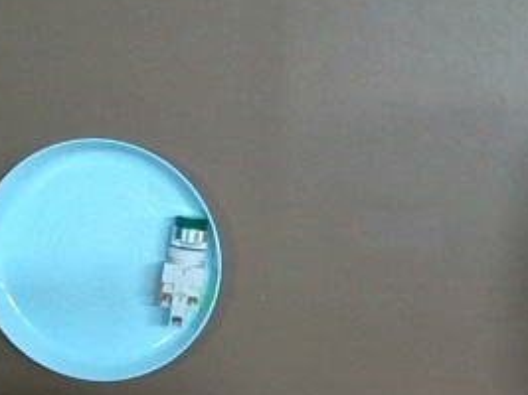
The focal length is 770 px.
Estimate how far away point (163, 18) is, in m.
0.554
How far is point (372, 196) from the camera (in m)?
0.582
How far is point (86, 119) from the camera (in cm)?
57.0
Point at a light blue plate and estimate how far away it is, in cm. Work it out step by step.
Location: (78, 220)
Opposite edges: (97, 139), (97, 380)
Apparent size = 380 - 139 = 241 px
Real size ≈ 18.5 cm
Distance from the camera = focal length × real size / apparent size = 770 × 18.5 / 241 = 59.1 cm
